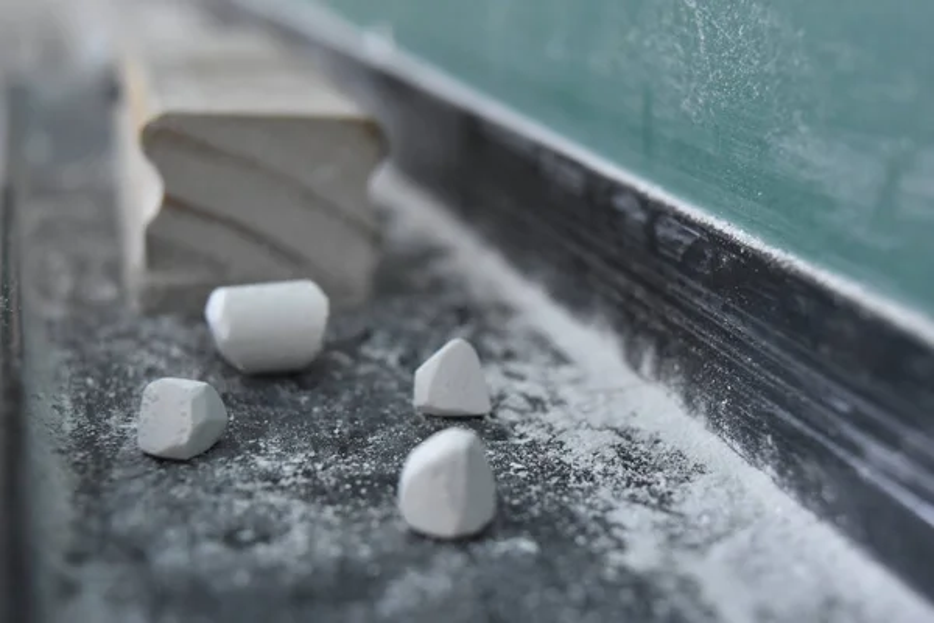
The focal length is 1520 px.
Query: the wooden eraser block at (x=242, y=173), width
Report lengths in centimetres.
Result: My estimate is 4.4 cm.
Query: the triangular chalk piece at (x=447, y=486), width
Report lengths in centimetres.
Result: My estimate is 1.1 cm.
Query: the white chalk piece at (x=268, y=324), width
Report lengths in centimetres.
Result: My estimate is 1.6 cm.
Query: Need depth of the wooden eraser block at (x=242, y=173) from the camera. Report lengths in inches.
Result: Its depth is about 9.2 in.
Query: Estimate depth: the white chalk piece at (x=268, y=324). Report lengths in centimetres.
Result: It's about 21.1 cm away.
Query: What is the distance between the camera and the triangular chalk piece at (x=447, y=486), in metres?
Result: 0.176 m or so.
